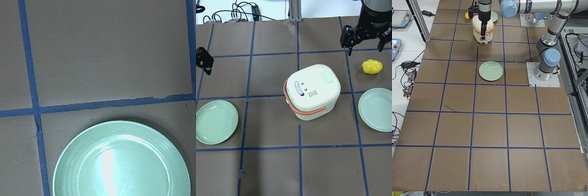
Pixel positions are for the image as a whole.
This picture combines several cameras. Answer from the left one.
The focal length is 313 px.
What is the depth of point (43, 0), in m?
0.46
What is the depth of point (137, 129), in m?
0.47
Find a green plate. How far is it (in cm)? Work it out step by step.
Pixel: (122, 187)
Endpoints: (52, 188), (190, 188)
Apparent span = 190 − 52 = 138 px
True span ≈ 20.6 cm
Distance = focal length × true span ÷ apparent span = 313 × 20.6 ÷ 138 = 46.7 cm
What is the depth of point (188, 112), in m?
0.47
